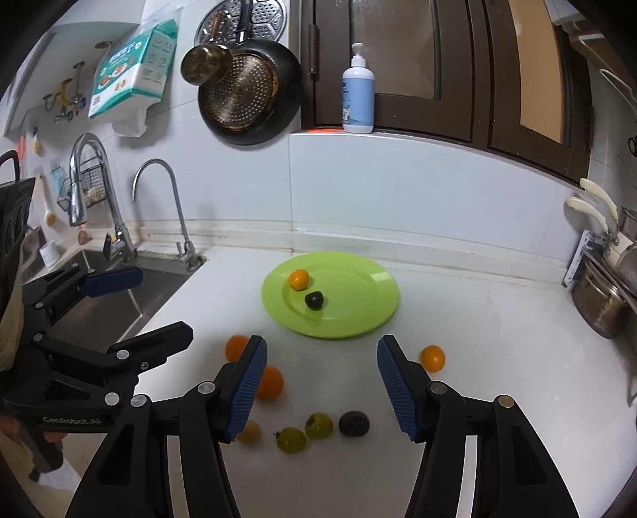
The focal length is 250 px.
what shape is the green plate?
round, roughly oval from this angle
how far is it the green plate located at column 358, row 319 to the small orange located at column 433, row 357
Answer in millimeters.
118 mm.
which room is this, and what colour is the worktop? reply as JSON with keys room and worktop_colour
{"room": "kitchen", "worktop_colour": "white"}
Find the distance between the green plate located at column 358, row 319 and the camera. Answer in millimeters.
339 mm.
Which of the two, the dark round fruit located at column 353, row 422 or the point at column 283, row 384, is further from the camera?
The point at column 283, row 384.
What distance is the small orange located at column 433, row 357 from the camera at, in millimeters?
262 mm.
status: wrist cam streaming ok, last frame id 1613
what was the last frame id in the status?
frame 1613
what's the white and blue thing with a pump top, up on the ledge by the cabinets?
It's a pump dispenser bottle.
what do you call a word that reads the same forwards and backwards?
A word like that is called a palindrome.
